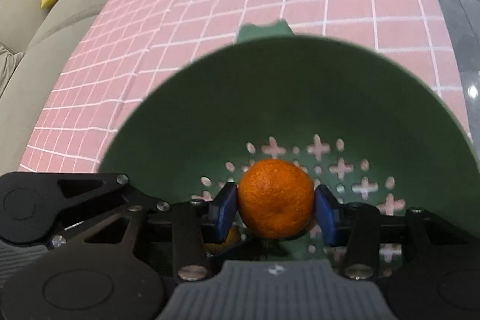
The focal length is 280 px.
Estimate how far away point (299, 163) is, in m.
0.19
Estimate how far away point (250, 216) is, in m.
0.13
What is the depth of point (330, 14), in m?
0.25
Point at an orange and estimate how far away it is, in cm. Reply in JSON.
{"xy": [275, 199], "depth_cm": 12.8}
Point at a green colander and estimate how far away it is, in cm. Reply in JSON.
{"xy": [330, 107], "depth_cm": 16.1}
